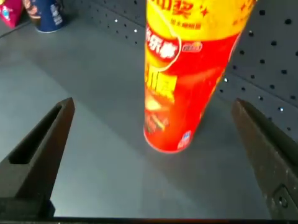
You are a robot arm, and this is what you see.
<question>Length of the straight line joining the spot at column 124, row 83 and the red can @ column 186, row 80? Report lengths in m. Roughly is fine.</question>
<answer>Roughly 0.20 meters.</answer>
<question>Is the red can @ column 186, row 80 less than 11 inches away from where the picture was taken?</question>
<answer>yep</answer>
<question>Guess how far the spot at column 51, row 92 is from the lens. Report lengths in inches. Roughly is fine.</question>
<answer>Close to 13 inches.</answer>
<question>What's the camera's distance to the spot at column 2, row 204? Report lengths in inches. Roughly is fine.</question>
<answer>Approximately 2 inches.</answer>
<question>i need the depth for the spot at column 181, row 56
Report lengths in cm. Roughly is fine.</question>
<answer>Roughly 13 centimeters from the viewpoint.</answer>
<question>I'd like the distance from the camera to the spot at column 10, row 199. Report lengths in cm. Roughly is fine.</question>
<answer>Roughly 6 centimeters.</answer>
